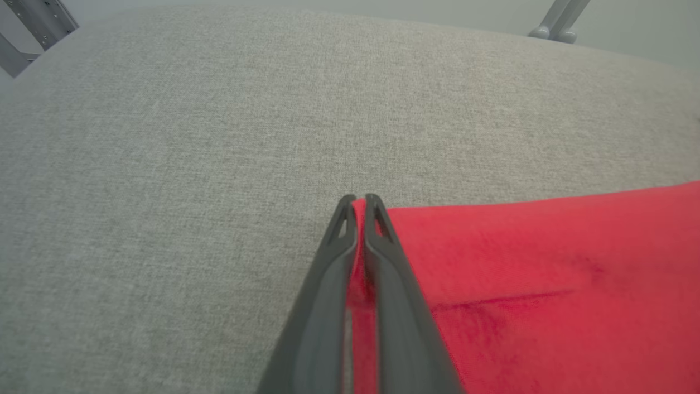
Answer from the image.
Depth of the point at (x=551, y=34) from the viewer?
52.0 centimetres
Depth of the point at (x=535, y=117) from the viewer?
17.3 centimetres
Depth of the point at (x=317, y=180) from the viewer?
14.0 centimetres
Depth of the point at (x=555, y=172) from the viewer?
15.1 centimetres
Depth of the point at (x=285, y=211) from the viewer?
13.1 centimetres
Depth of the point at (x=491, y=165) from the viewer?
15.0 centimetres
If I'm looking through this camera, how far away is the point at (x=478, y=215)?
13.2 centimetres
